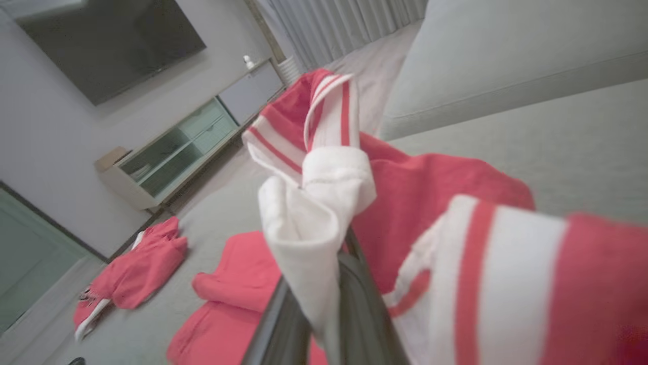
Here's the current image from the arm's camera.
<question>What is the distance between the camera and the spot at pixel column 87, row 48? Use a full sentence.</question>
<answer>From the viewpoint of this photo, the spot at pixel column 87, row 48 is 1.63 meters away.</answer>
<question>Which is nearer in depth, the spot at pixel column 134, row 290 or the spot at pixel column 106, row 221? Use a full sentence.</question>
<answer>The spot at pixel column 134, row 290 and the spot at pixel column 106, row 221 differ in depth, and the closer of them is the spot at pixel column 134, row 290.</answer>
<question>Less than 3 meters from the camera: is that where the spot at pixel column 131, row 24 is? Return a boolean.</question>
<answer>true</answer>
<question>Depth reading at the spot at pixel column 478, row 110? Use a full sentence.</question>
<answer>The photo places the spot at pixel column 478, row 110 at a depth of 0.40 meters.</answer>
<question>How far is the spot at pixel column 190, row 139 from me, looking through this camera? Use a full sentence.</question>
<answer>The estimated depth of the spot at pixel column 190, row 139 from the camera is 1.96 meters.</answer>
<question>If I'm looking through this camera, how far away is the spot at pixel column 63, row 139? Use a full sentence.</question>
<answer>The spot at pixel column 63, row 139 has a depth from the camera of 1.56 meters.</answer>
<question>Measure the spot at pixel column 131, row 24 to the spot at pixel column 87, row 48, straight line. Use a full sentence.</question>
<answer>The vector from the spot at pixel column 131, row 24 to the spot at pixel column 87, row 48 has a length of 0.42 meters.</answer>
